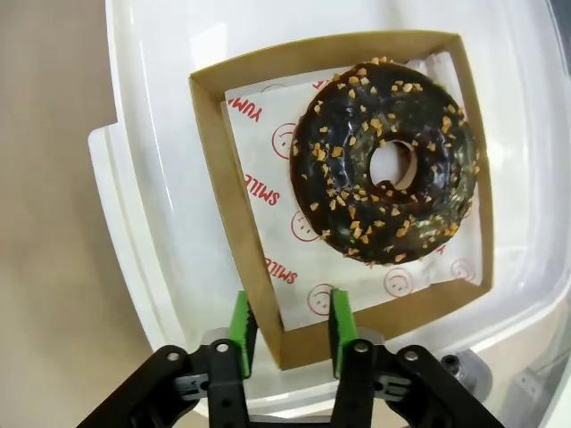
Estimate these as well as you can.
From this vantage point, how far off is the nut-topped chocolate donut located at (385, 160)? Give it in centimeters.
approx. 15.7 cm
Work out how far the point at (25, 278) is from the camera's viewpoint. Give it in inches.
approx. 6.4 in
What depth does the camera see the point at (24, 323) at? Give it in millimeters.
approx. 169 mm
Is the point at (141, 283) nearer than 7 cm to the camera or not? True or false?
false
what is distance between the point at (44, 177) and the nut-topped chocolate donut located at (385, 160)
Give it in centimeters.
approx. 19.3 cm
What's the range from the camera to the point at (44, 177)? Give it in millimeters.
approx. 150 mm
